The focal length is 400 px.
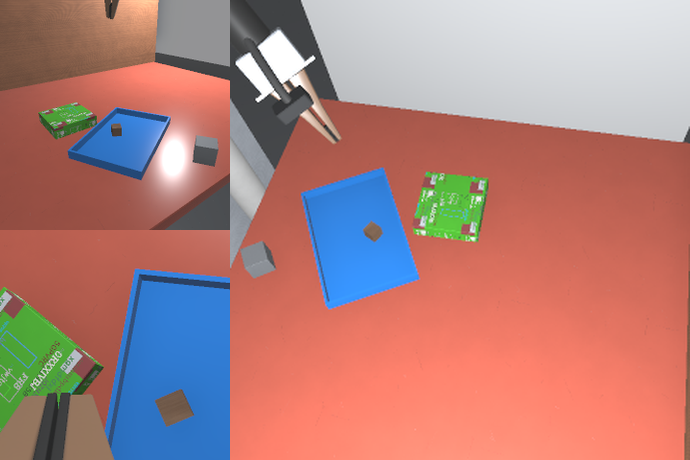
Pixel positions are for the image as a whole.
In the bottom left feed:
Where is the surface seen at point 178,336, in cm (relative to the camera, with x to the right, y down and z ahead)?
(6.6, -0.9, 41.7)

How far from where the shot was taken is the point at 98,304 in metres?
0.446

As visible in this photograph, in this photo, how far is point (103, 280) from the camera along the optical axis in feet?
1.473

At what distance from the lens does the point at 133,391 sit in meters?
0.419

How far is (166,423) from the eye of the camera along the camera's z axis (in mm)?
379

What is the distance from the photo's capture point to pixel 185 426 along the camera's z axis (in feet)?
1.318

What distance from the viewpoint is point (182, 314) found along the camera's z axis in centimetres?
42.0

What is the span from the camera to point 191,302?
0.420 m

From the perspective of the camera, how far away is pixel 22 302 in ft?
1.399

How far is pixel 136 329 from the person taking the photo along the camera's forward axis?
0.428 m
